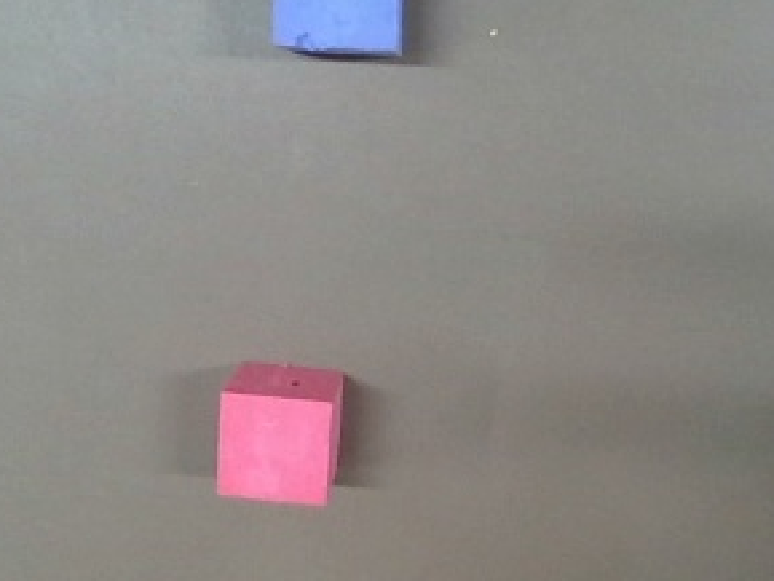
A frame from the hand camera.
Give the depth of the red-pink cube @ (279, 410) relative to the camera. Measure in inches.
Somewhere near 21.7 in.
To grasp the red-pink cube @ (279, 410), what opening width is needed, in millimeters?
Just about 63 mm.
